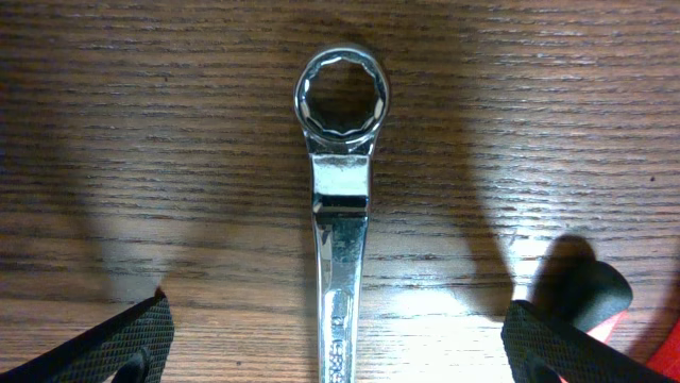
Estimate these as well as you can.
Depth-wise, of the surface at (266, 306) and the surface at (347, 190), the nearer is the surface at (347, 190).
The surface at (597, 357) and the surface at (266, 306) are 76 mm apart.
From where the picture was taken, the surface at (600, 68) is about 73 mm away.
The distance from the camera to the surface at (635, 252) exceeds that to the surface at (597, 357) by 30 mm.
